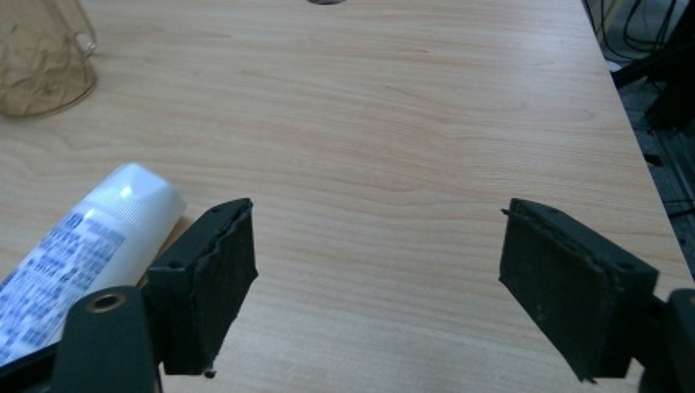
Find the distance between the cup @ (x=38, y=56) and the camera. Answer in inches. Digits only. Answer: 9.3
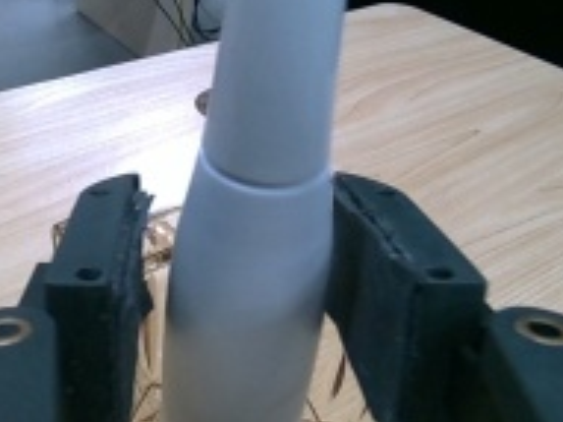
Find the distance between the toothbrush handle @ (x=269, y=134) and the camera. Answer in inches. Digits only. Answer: 3.1
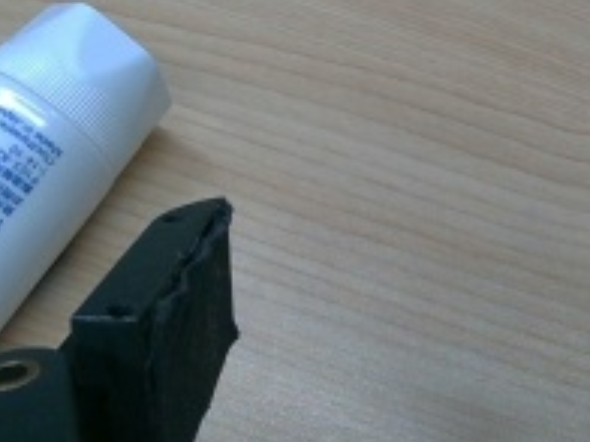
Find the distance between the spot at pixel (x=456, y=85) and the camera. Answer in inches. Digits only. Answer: 7.3
